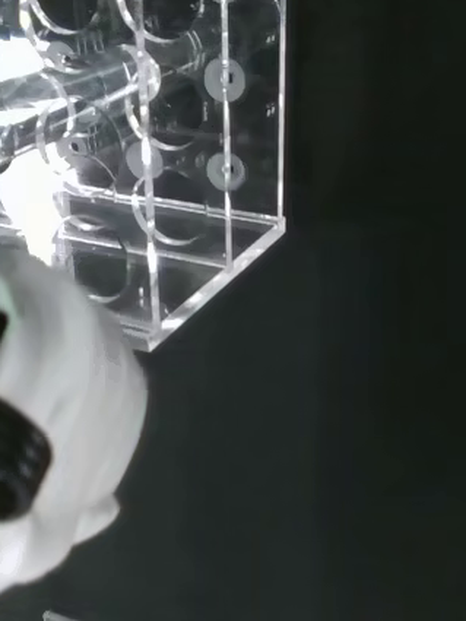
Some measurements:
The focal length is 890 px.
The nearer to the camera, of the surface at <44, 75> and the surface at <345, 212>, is the surface at <44, 75>.
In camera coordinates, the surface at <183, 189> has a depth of 25 cm.
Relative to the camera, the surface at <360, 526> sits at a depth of 28 cm.
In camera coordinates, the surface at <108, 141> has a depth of 26 cm.
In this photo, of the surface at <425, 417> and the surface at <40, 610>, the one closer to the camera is the surface at <425, 417>.
